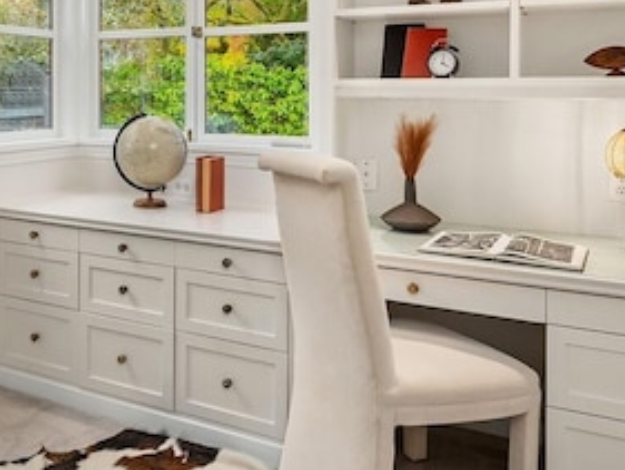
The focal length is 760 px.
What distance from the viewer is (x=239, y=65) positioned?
133 inches

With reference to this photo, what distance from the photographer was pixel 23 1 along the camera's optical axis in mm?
3284

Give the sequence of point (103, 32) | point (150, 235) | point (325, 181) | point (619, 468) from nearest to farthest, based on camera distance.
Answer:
point (325, 181) < point (619, 468) < point (150, 235) < point (103, 32)

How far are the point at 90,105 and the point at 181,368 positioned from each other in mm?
1524

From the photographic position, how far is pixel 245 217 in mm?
3054

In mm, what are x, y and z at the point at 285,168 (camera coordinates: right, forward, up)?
(-75, 2008, 177)

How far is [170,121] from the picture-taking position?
3.31m

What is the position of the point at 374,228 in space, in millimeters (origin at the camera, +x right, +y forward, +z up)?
(215, 2881, 31)

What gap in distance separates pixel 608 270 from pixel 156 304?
1476 mm

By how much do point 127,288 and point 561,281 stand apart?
149 centimetres

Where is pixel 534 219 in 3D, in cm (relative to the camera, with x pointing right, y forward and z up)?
(77, 290, 7)

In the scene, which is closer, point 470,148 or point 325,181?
point 325,181

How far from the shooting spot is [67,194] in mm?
3492

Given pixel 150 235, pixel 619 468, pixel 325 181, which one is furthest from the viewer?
pixel 150 235

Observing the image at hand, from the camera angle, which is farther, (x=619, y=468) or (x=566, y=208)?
(x=566, y=208)

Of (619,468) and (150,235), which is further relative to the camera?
(150,235)

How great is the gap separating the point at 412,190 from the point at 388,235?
0.21 m

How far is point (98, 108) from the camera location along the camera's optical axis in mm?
3636

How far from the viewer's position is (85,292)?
2927 millimetres

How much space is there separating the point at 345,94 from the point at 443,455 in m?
1.34

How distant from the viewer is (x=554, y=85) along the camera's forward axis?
8.46ft

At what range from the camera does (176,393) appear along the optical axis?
9.29 ft

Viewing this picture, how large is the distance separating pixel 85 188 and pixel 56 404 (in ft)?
3.66
